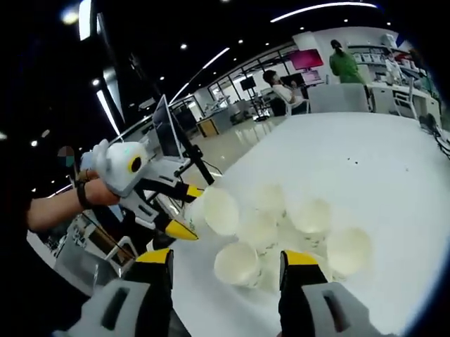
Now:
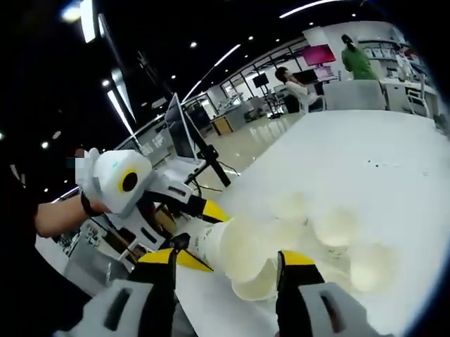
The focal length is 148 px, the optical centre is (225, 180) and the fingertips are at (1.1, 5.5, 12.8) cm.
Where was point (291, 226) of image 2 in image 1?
[270, 216]
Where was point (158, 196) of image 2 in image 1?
[151, 183]
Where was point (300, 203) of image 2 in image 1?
[279, 195]
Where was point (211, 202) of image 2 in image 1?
[192, 186]
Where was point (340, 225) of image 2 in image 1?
[317, 214]
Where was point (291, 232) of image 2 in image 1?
[271, 222]
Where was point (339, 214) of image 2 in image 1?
[314, 203]
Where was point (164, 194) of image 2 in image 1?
[156, 181]
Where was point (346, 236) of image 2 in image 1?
[322, 224]
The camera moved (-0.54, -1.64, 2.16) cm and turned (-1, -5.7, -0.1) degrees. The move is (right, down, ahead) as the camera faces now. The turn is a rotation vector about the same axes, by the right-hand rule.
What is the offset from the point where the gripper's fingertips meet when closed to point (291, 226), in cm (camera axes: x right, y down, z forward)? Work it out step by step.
Match in image 1: (270, 216)
Lens distortion: too large to triangulate
Depth ~ 21.5 cm
Right of the camera ~ 10.6 cm
Down from the camera ~ 7.4 cm
Offset = (right, down, depth) - fingertips = (10.6, 7.4, 21.5) - (1.1, 5.5, 12.8) = (9.5, 1.9, 8.7) cm
Between the fingers? no
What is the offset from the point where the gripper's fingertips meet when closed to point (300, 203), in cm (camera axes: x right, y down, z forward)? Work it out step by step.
Match in image 1: (279, 195)
Lens distortion: too large to triangulate
Depth ~ 24.3 cm
Right of the camera ~ 13.6 cm
Down from the camera ~ 4.1 cm
Offset = (right, down, depth) - fingertips = (13.6, 4.1, 24.3) - (1.1, 5.5, 12.8) = (12.5, -1.4, 11.5) cm
Between the fingers? no
